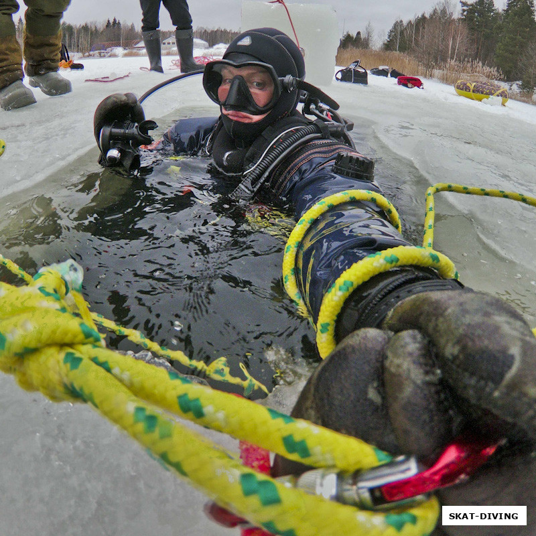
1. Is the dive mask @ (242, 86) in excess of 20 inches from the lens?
Yep.
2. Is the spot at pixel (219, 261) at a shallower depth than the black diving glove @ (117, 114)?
Yep.
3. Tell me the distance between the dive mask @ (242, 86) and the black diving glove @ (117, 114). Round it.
Approx. 10 inches.
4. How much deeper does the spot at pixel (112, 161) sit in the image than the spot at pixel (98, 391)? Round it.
Approx. 22 inches.
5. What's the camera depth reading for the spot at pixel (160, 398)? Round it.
Approx. 15 inches.
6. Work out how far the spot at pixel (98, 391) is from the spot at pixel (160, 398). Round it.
Approx. 2 inches.
